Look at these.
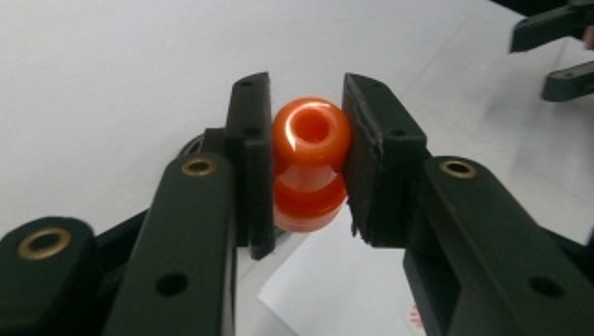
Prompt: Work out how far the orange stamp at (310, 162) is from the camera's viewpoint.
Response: 0.100 m.

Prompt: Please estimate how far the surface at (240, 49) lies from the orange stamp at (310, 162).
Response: 0.214 m.

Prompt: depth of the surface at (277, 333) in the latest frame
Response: 0.173 m.

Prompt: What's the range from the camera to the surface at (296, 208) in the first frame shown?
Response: 0.108 m.

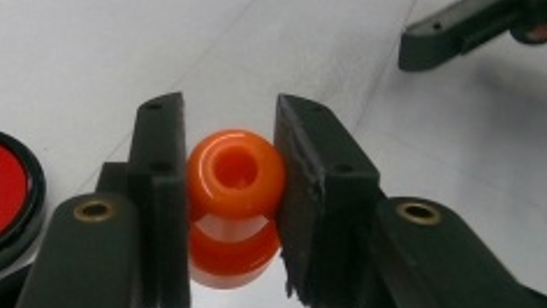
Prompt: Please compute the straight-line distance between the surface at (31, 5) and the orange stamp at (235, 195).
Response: 0.233 m.

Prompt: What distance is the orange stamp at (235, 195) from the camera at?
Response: 0.098 m.

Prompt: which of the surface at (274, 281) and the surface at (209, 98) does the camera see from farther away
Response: The surface at (209, 98).

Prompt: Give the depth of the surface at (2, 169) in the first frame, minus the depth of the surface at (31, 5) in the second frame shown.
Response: -0.084 m.

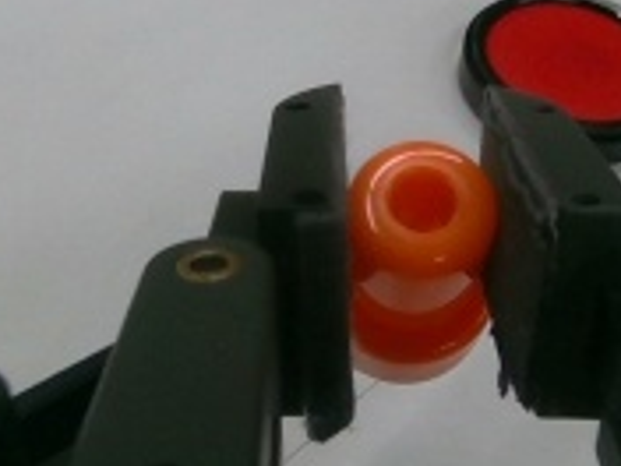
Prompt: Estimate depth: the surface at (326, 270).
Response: 0.083 m.

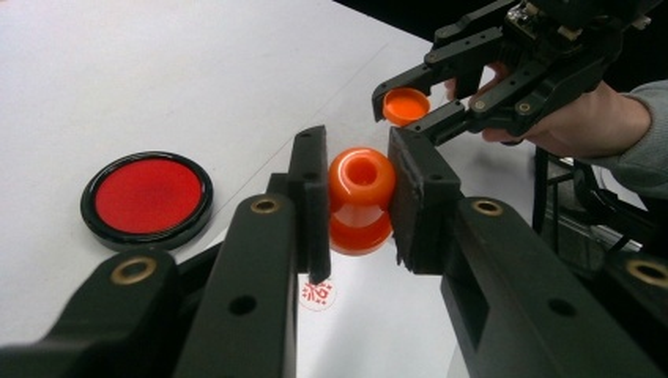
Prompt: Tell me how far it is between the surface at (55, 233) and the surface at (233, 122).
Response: 0.137 m.

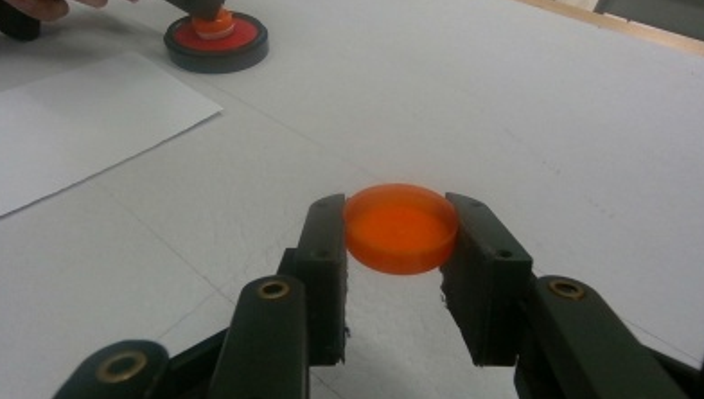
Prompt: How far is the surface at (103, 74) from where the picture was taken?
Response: 0.249 m.

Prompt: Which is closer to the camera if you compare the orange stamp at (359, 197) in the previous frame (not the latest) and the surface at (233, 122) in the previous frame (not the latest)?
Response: The orange stamp at (359, 197) in the previous frame (not the latest).

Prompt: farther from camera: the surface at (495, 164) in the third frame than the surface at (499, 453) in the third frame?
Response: No.

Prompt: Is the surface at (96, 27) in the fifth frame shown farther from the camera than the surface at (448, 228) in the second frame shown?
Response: Yes.

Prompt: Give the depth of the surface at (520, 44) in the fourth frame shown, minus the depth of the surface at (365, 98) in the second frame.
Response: -0.090 m.

